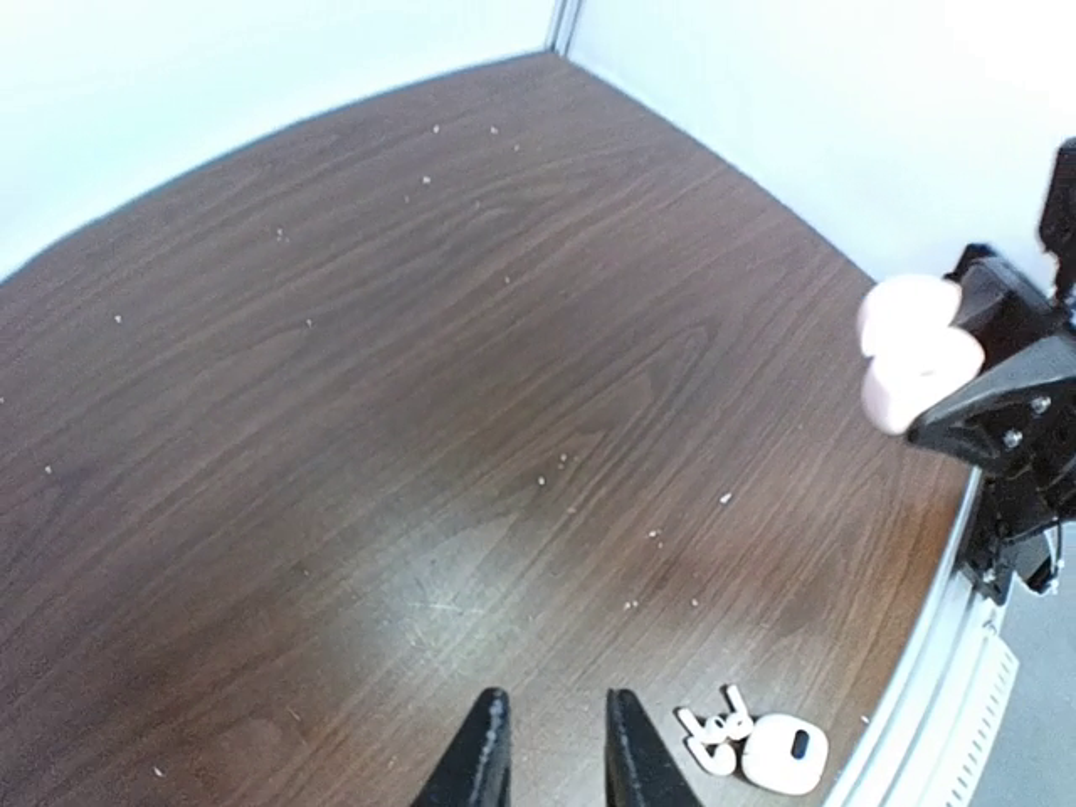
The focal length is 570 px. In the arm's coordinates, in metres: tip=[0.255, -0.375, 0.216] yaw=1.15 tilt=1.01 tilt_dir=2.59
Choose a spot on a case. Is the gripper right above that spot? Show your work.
Case: at (785, 752)
Spot straight below the gripper: (476, 731)
Error right in the image: about 0.171 m
Error up in the image: about -0.019 m
Image right, in the arm's axes = (cos(yaw), sin(yaw)) = (cos(1.15), sin(1.15)) = (0.408, 0.913)
Image up, in the arm's axes = (-sin(yaw), cos(yaw)) = (-0.913, 0.408)
Move = error right * image right + error up * image up = 0.171 * (0.408, 0.913) + (-0.019) * (-0.913, 0.408) = (0.087, 0.148) m
Target = tip + move = (0.255, -0.375) + (0.087, 0.148) = (0.342, -0.227) m
Distance to move = sqrt(0.087^2 + 0.148^2) = 0.172 m
Lined up (within 0.02 m)? 0.172 >= 0.02, so no
